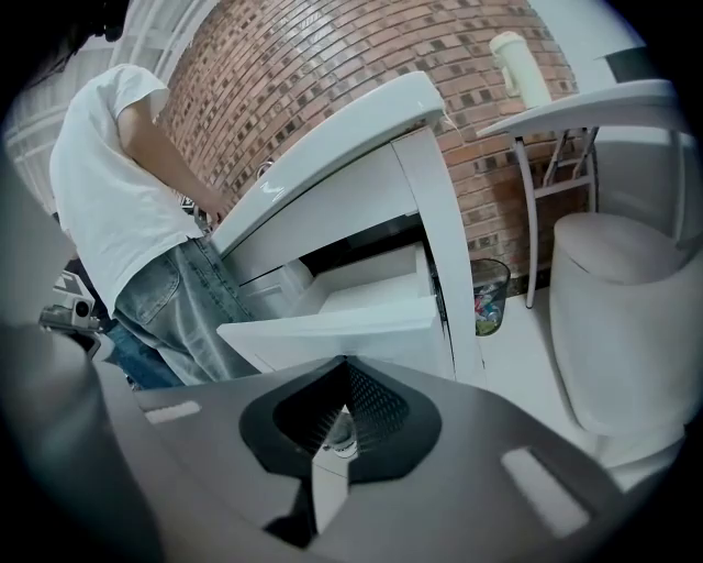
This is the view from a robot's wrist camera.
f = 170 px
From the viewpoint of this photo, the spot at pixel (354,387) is 9.0 cm away.
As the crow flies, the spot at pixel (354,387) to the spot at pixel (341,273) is 26.1 cm.
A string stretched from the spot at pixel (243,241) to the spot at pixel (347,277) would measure 25.5 cm.
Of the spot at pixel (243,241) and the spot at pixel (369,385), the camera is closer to the spot at pixel (369,385).
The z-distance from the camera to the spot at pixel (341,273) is 33.9 cm.
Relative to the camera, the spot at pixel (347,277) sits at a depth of 33.8 cm.
